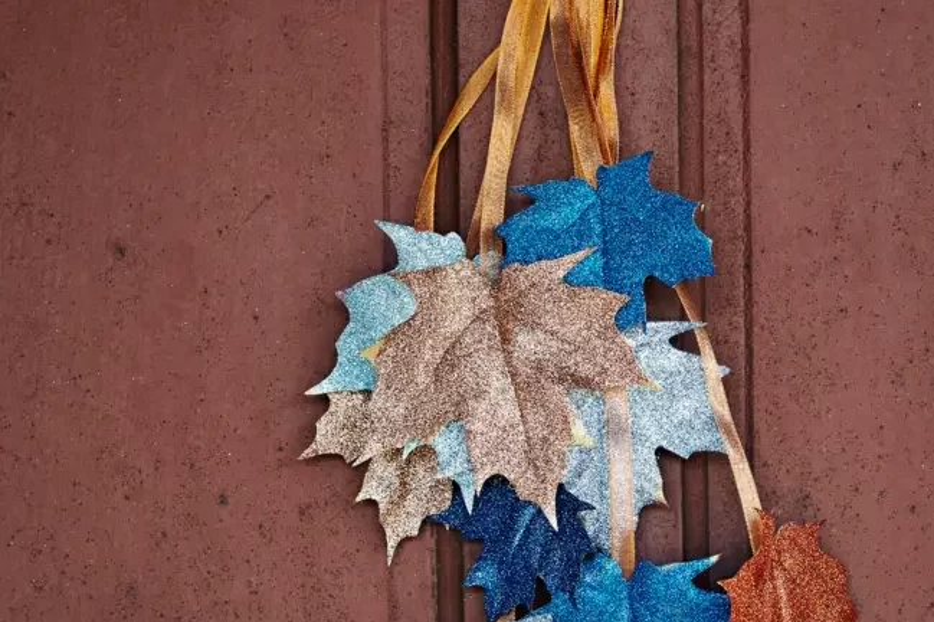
Prompt: To grasp the blue glitter maple leaf near column 613, row 231, what opening width is needed, in metres? Round it.
Response: approx. 0.09 m

Prompt: For a 0.14 m opening, is the hanging leaf decoration near column 498, row 369 narrow enough? (yes/no)
Response: yes

Prompt: Work out how far the hanging leaf decoration near column 498, row 369 is from the blue glitter maple leaf near column 613, row 231. [metres] Round it.
Response: approx. 0.08 m

Prompt: depth of the blue glitter maple leaf near column 613, row 231
[metres] Round it.
Response: approx. 0.76 m

